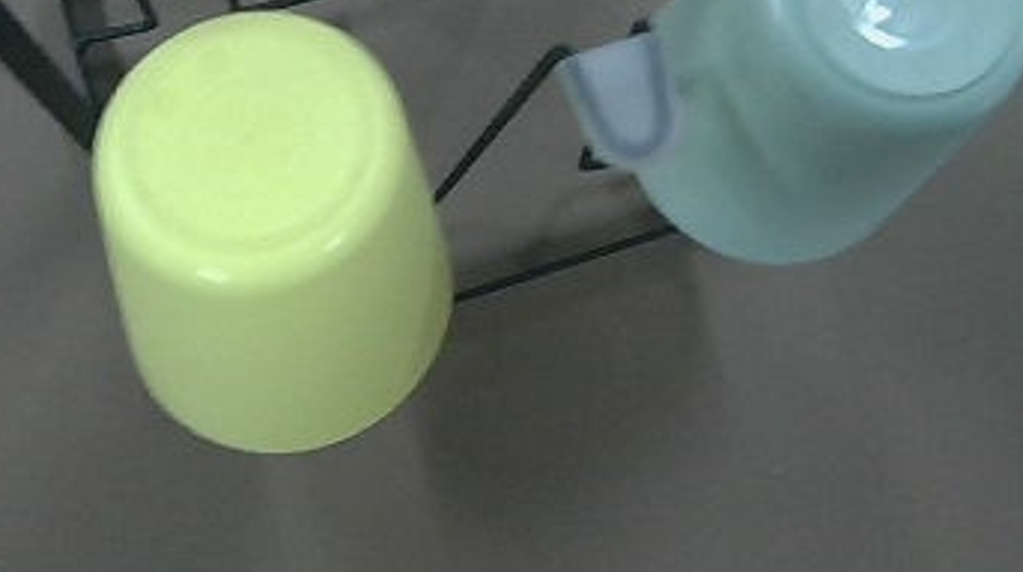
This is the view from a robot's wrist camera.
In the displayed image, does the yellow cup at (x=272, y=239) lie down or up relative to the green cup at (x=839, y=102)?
down
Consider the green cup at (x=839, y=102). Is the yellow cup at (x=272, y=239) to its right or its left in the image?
left
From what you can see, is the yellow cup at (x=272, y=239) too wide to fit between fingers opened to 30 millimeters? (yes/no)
yes
